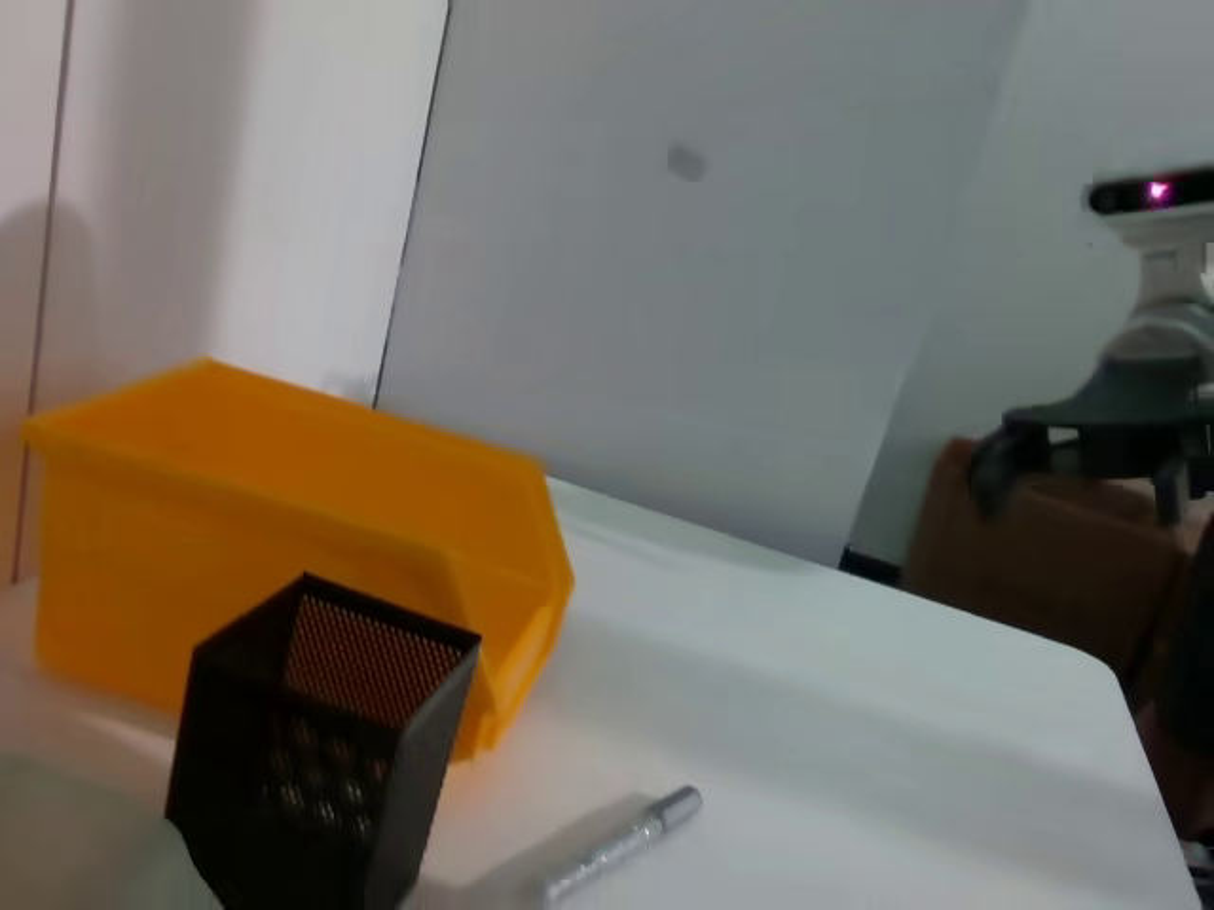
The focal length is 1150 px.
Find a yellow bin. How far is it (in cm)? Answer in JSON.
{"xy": [213, 482], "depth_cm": 45.9}
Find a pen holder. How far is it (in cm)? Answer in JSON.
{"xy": [323, 711], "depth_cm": 34.9}
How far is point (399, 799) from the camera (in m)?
0.368
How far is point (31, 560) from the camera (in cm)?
58.4
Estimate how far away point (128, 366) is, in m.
0.609
